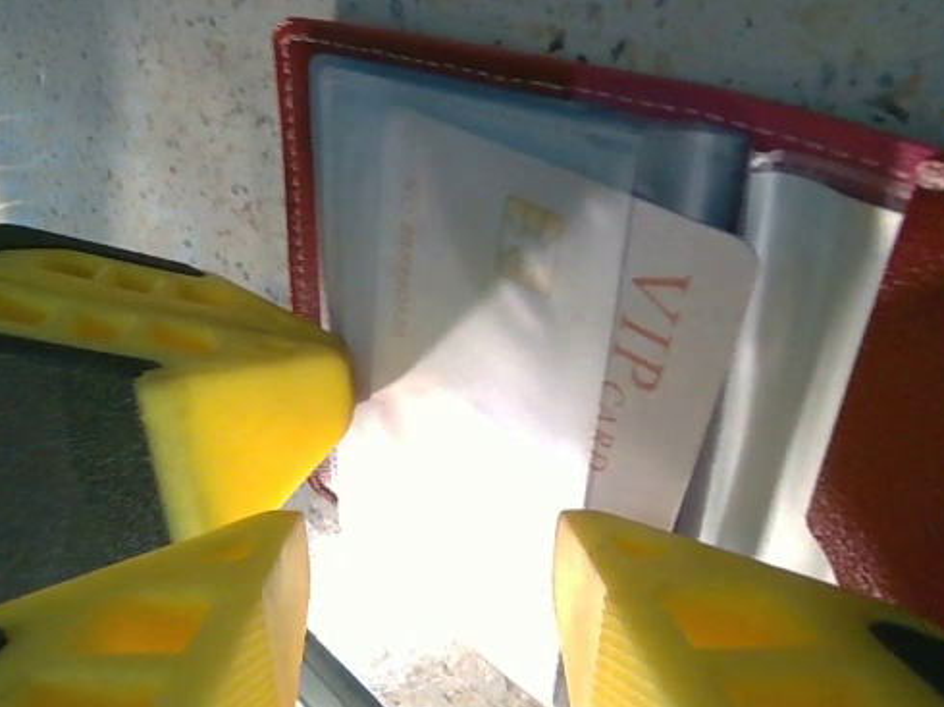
With respect to the gripper tips, the lateral displacement of the red cover at (881, 553) is 4.7 centimeters to the right.
The distance from the camera to the red cover at (881, 553) is 7.7 centimeters.
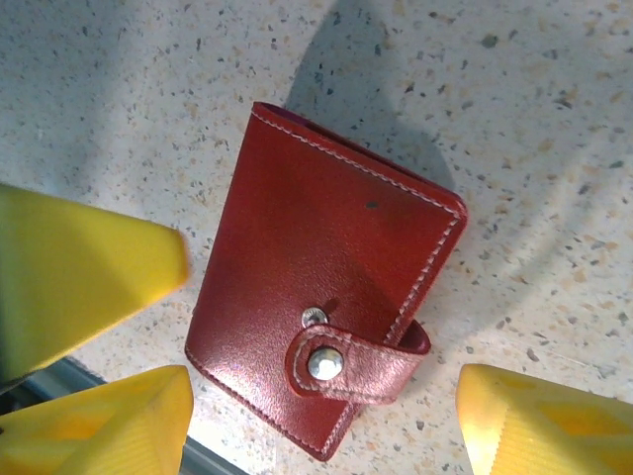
With respect to the gripper tips, the lateral displacement of the card holder at (332, 244) is 0.3 centimeters to the right.
The distance from the camera to the card holder at (332, 244) is 11.2 centimeters.
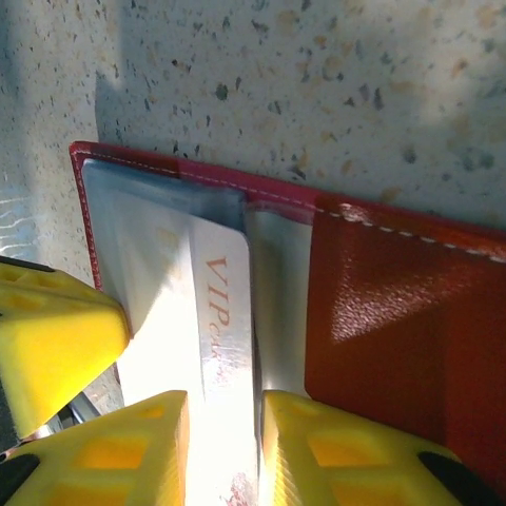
With respect to the gripper tips, the lateral displacement of the card holder at (429, 326) is 3.0 centimeters to the right.
The distance from the camera to the card holder at (429, 326) is 6.0 centimeters.
